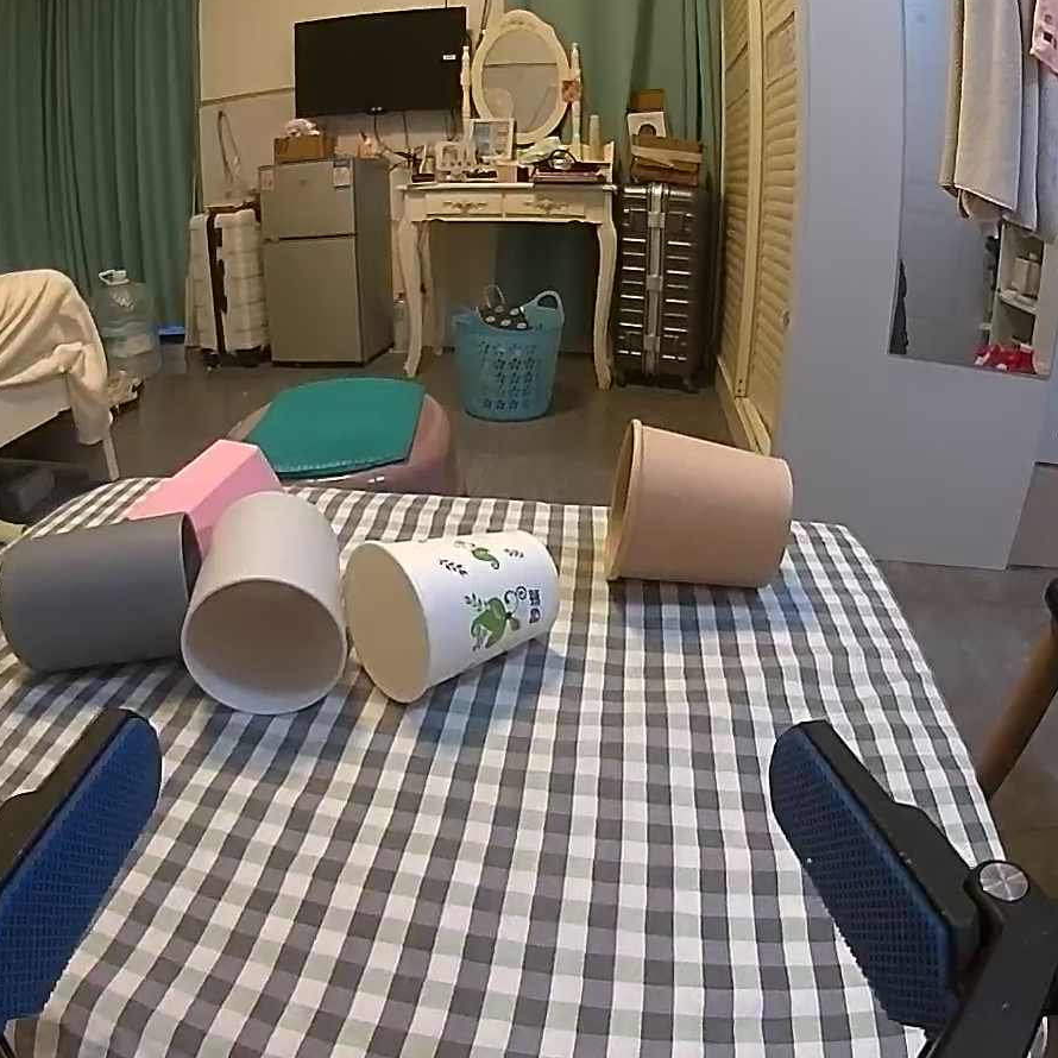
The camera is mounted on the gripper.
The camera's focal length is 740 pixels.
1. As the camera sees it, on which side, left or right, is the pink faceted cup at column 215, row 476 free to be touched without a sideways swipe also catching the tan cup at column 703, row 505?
left
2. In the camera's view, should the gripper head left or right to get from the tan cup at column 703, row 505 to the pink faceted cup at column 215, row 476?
left
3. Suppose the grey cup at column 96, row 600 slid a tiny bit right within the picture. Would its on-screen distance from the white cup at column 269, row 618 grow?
no
